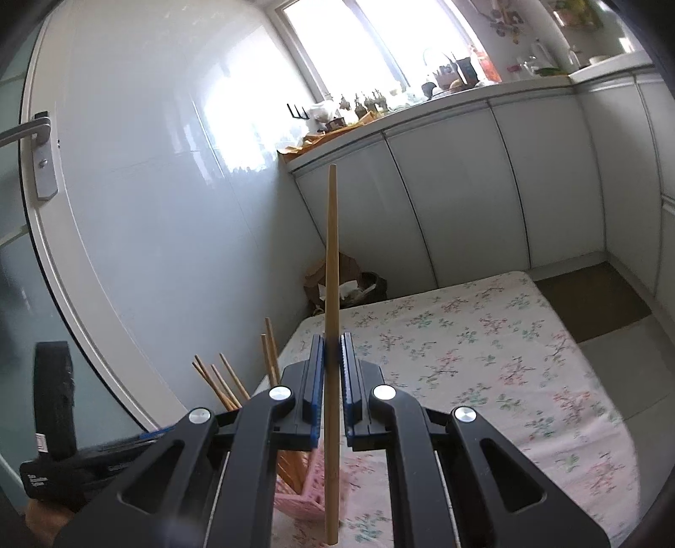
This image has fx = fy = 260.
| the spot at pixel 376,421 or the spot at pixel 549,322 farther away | spot at pixel 549,322 |
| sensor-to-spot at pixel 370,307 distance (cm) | 63.0 |
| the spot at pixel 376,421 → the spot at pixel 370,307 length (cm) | 56.9 |
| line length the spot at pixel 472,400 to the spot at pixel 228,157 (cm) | 86.2 |
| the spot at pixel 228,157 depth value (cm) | 70.7 |
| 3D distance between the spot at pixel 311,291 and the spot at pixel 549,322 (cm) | 72.9 |
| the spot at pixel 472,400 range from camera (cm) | 28.8 |
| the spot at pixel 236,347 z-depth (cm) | 61.8 |
